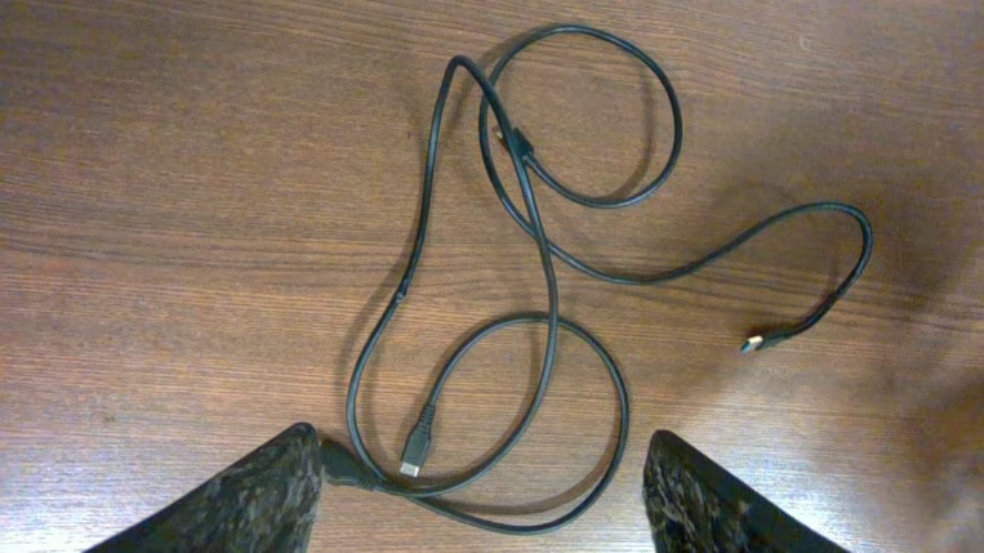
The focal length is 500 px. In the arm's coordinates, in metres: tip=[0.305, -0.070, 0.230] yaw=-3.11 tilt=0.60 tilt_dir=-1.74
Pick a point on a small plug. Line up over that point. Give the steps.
Small plug: at (418, 440)
Where the gripper would land: (442, 375)
Offset right in the picture ~ -0.015 m
Offset up in the picture ~ -0.041 m
Picture right, in the arm's axes = (cos(yaw), sin(yaw)) = (cos(-3.11), sin(-3.11)) = (-1.000, -0.032)
Picture up, in the arm's axes = (-sin(yaw), cos(yaw)) = (0.032, -1.000)
Move = offset right * picture right + offset up * picture up = -0.015 * (-1.000, -0.032) + (-0.041) * (0.032, -1.000) = (0.014, 0.041) m
Target = tip + move = (0.305, -0.070) + (0.014, 0.041) = (0.319, -0.029) m
Length of the move = sqrt(0.014**2 + 0.041**2) = 0.043 m
Already lined up (within 0.02 m)? 0.043 >= 0.02, so no
